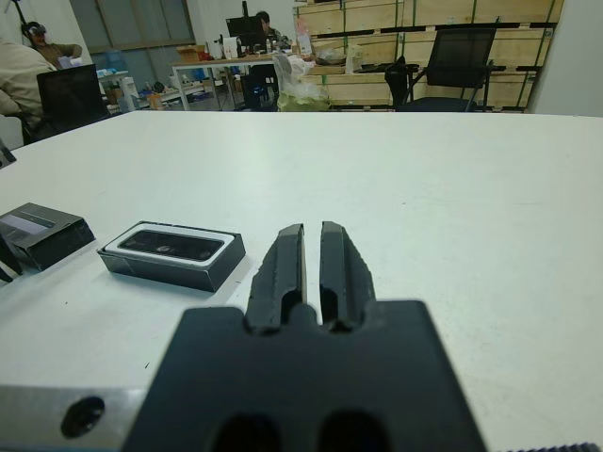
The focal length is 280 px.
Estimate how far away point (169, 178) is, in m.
0.395
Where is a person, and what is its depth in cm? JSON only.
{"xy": [28, 66], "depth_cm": 163.7}
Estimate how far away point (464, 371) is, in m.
0.148
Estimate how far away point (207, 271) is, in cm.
19.9
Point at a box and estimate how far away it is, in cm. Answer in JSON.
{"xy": [171, 268], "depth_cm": 20.7}
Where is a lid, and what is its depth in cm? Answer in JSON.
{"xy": [42, 231], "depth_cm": 24.9}
